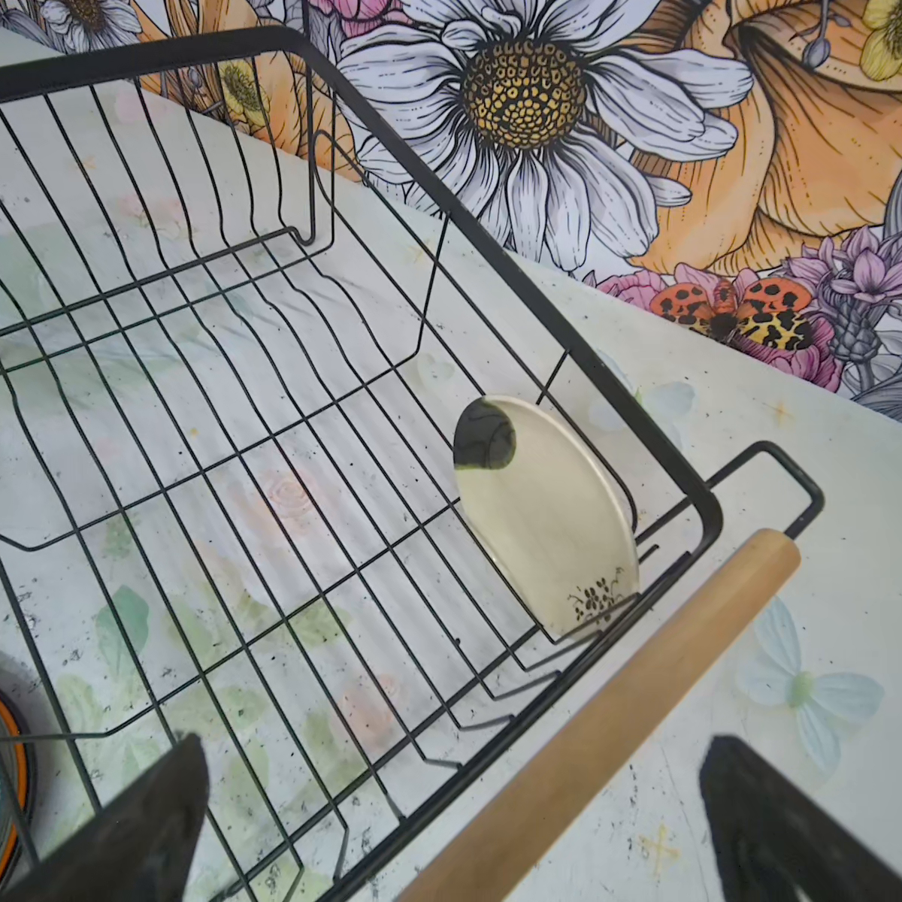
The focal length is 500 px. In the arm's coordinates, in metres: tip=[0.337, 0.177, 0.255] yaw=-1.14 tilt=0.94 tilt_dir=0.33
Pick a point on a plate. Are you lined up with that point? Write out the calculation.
Plate: at (539, 496)
Going straight down, the gripper lands at: (397, 756)
Offset right in the image: about 0.075 m
Offset up in the image: about 0.130 m
Image right, in the arm's axes = (cos(yaw), sin(yaw)) = (cos(-1.14), sin(-1.14)) = (0.418, -0.909)
Image up, in the arm's axes = (-sin(yaw), cos(yaw)) = (0.909, 0.418)
Move = offset right * image right + offset up * image up = 0.075 * (0.418, -0.909) + 0.130 * (0.909, 0.418) = (0.150, -0.014) m
Goal = tip + move = (0.337, 0.177) + (0.150, -0.014) = (0.487, 0.163) m
Length of the move = sqrt(0.150^2 + (-0.014)^2) = 0.151 m
Lined up (within 0.02 m)? 0.151 >= 0.02, so no
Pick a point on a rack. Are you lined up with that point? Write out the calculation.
Rack: at (188, 346)
Going straight down, the gripper lands at: (397, 756)
Offset right in the image: about -0.182 m
Offset up in the image: about 0.277 m
Image right, in the arm's axes = (cos(yaw), sin(yaw)) = (cos(-1.14), sin(-1.14)) = (0.418, -0.909)
Image up, in the arm's axes = (-sin(yaw), cos(yaw)) = (0.909, 0.418)
Move = offset right * image right + offset up * image up = -0.182 * (0.418, -0.909) + 0.277 * (0.909, 0.418) = (0.176, 0.281) m
Goal = tip + move = (0.337, 0.177) + (0.176, 0.281) = (0.513, 0.458) m
Length of the move = sqrt(0.176^2 + 0.281^2) = 0.332 m
Lined up (within 0.02 m)? 0.332 >= 0.02, so no
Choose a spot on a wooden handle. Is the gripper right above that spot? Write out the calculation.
Wooden handle: at (479, 869)
Going straight down, the gripper lands at: (397, 756)
Offset right in the image: about 0.014 m
Offset up in the image: about -0.023 m
Image right, in the arm's axes = (cos(yaw), sin(yaw)) = (cos(-1.14), sin(-1.14)) = (0.418, -0.909)
Image up, in the arm's axes = (-sin(yaw), cos(yaw)) = (0.909, 0.418)
Move = offset right * image right + offset up * image up = 0.014 * (0.418, -0.909) + (-0.023) * (0.909, 0.418) = (-0.015, -0.022) m
Goal = tip + move = (0.337, 0.177) + (-0.015, -0.022) = (0.322, 0.155) m
Length of the move = sqrt((-0.015)^2 + (-0.022)^2) = 0.027 m
Lined up (within 0.02 m)? 0.027 >= 0.02, so no
